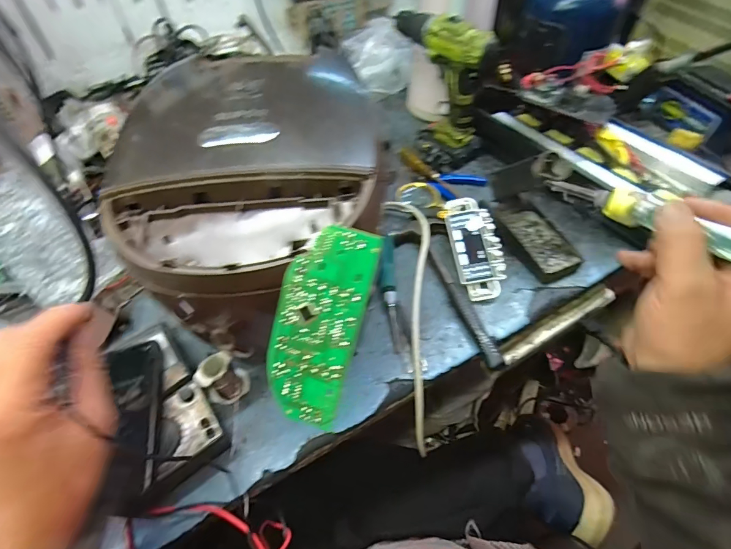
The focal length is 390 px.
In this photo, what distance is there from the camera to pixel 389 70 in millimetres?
868

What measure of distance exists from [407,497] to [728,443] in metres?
0.41

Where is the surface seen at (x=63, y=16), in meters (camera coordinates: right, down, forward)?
(-0.532, -0.453, 0.693)

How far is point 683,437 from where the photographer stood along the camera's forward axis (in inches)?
10.18

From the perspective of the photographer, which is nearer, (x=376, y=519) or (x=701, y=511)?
(x=701, y=511)

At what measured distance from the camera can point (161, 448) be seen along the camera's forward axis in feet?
1.22

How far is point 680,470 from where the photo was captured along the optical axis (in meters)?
0.26

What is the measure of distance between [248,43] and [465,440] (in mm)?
865

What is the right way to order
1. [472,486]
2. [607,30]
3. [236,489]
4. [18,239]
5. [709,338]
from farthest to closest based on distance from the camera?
[607,30], [472,486], [18,239], [236,489], [709,338]

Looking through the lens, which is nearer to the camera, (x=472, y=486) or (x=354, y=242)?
(x=354, y=242)

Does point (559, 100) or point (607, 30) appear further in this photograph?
point (607, 30)

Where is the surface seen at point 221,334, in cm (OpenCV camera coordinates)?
(-15.4, 6.4, 42.1)

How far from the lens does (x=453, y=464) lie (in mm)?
593

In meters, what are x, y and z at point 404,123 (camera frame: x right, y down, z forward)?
(0.085, -0.325, 0.846)

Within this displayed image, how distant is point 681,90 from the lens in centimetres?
74.2

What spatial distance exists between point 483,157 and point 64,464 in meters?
0.72

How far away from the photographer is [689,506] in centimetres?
26.1

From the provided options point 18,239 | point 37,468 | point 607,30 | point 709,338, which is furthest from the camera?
point 607,30

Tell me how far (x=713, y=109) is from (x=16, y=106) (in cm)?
122.9

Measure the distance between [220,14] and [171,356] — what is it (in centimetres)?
73.6

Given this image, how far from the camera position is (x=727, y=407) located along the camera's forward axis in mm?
251

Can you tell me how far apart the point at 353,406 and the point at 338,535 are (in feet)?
0.62

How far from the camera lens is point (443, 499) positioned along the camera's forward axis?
0.57 meters
